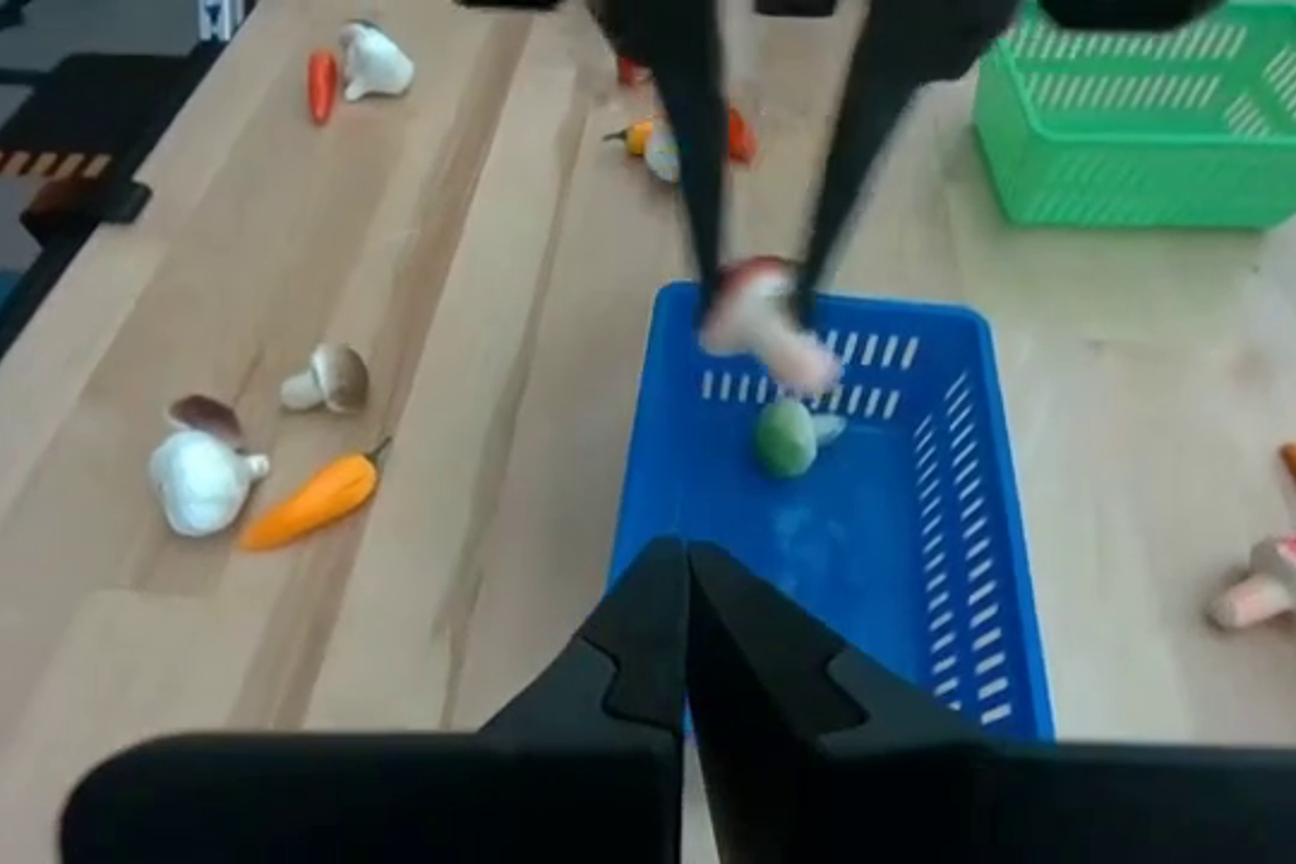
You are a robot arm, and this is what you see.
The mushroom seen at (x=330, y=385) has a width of 3.2 cm.
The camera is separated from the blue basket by 27.8 cm.
